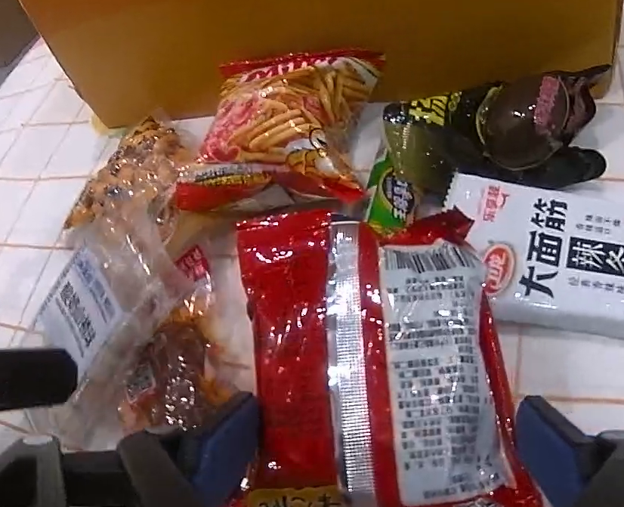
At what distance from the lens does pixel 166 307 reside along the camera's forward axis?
0.208 meters

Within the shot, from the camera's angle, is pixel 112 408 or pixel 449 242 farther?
pixel 112 408

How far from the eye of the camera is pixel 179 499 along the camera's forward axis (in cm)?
7.2

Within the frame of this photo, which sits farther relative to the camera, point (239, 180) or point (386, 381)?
point (239, 180)

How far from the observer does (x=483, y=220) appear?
0.208 m

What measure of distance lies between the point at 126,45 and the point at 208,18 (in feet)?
0.175

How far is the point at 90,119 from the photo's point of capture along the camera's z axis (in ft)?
1.146

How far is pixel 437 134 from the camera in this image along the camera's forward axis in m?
0.219

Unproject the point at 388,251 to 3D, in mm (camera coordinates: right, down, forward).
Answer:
(19, 0, 143)

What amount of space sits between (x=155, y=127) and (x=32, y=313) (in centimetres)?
11.5

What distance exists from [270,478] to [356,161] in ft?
0.520

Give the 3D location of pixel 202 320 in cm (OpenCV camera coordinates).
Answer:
(-4.1, 2.5, 20.9)

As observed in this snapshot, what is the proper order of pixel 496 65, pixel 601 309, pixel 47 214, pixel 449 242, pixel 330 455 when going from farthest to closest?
pixel 47 214 > pixel 496 65 > pixel 601 309 > pixel 449 242 > pixel 330 455

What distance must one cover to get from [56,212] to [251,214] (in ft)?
0.466

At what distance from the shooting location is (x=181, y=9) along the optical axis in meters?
0.246

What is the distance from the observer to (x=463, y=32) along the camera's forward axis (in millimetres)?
226

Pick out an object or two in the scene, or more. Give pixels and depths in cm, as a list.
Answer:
- red foil packet (383, 366): 12.9 cm
- green packet (406, 170): 21.5 cm
- dark wrapped snack (519, 125): 20.7 cm

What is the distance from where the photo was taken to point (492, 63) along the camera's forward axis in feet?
0.774
